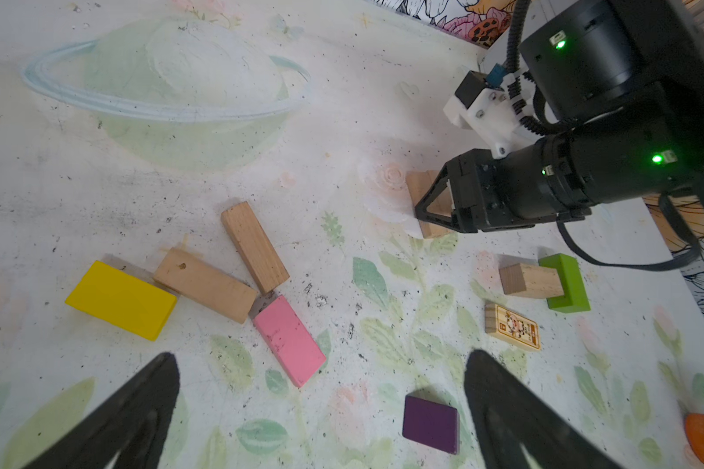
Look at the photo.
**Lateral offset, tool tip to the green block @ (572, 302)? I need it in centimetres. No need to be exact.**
About 29 centimetres to the right, I think.

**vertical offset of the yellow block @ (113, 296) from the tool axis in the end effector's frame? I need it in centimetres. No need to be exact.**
Shift 6 centimetres down.

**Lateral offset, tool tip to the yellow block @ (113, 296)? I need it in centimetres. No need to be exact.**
About 14 centimetres to the left, I think.

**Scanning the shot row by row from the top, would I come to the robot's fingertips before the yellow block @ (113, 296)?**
No.

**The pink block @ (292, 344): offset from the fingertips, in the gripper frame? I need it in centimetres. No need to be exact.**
Move the gripper 2 centimetres to the left, 11 centimetres down and 10 centimetres forward.

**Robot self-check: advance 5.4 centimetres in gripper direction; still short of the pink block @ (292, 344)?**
Yes

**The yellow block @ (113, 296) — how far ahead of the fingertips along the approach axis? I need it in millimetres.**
Around 97 millimetres to go.

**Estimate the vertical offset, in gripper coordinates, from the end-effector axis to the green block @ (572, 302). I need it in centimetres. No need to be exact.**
It's 16 centimetres down.

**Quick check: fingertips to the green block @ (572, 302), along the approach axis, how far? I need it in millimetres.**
193 millimetres forward.

